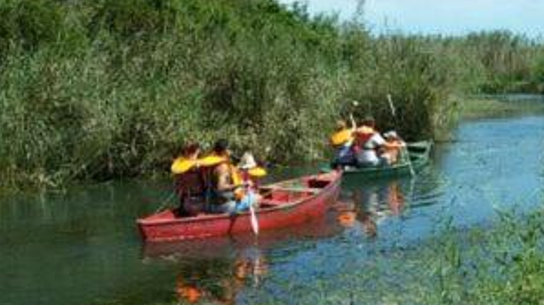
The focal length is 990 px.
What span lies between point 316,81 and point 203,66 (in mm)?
3335

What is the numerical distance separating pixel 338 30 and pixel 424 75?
506 cm

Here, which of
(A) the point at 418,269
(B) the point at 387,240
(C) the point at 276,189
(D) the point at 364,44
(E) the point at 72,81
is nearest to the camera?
(A) the point at 418,269

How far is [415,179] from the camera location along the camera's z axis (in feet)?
73.2

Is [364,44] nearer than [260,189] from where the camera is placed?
No

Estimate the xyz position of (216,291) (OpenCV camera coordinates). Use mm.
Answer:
(-689, 1744, 12693)

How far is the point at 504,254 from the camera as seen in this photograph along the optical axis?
6.88 meters

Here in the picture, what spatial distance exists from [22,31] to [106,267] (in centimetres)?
1125

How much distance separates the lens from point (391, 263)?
13.1 metres

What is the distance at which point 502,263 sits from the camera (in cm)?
654

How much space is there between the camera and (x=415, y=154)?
2518 cm

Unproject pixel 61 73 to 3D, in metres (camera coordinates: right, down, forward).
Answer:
(-4.58, -1.73, 22.23)

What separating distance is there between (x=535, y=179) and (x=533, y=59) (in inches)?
1791

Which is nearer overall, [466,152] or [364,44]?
[466,152]

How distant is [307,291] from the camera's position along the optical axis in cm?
1198

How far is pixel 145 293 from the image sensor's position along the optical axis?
12.8 metres

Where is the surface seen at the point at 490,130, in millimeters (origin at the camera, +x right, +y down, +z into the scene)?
(7661, -762, 34324)

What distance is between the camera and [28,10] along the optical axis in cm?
2424

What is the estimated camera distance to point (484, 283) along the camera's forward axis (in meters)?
6.53

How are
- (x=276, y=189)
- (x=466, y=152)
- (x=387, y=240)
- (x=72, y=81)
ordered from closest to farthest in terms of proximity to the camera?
1. (x=387, y=240)
2. (x=276, y=189)
3. (x=72, y=81)
4. (x=466, y=152)

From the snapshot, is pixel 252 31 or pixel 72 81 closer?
pixel 72 81

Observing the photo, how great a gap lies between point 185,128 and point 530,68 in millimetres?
44156

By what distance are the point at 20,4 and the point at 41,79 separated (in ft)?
10.5
